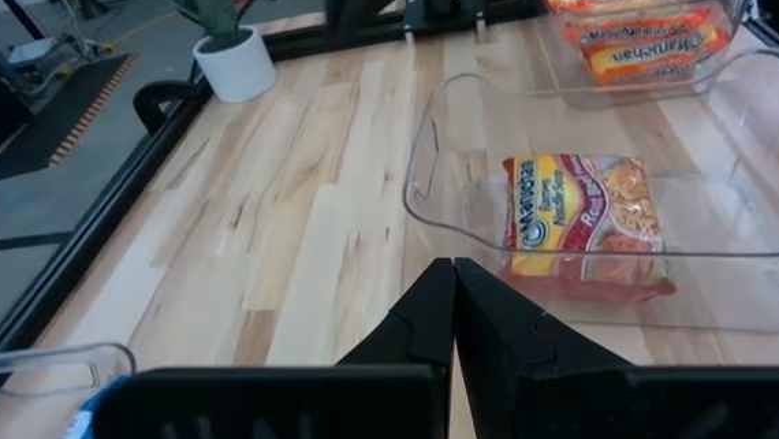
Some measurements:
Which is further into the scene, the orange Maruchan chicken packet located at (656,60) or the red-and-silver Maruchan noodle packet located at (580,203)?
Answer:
orange Maruchan chicken packet
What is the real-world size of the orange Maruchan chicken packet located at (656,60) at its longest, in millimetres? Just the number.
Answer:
135
